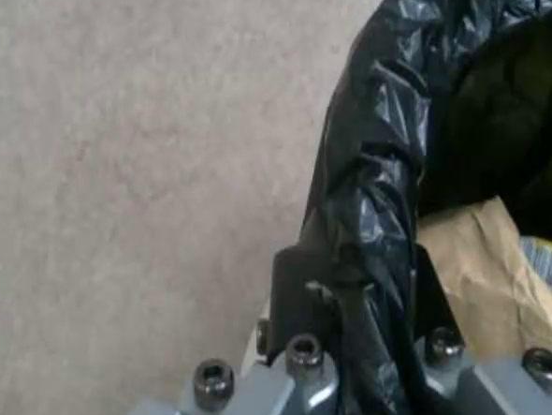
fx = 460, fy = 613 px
Can you tell how far pixel (x=20, y=178) is from the camera?
around 0.356 m

Which is farther from the spot the photo was taken from, pixel (x=16, y=394) or pixel (x=67, y=119)?
pixel (x=67, y=119)

What's the depth of pixel (x=236, y=303) in this frame?
around 0.333 m

How far apart are pixel (x=152, y=248) and pixel (x=54, y=336) in real space, point to point?
around 0.082 m

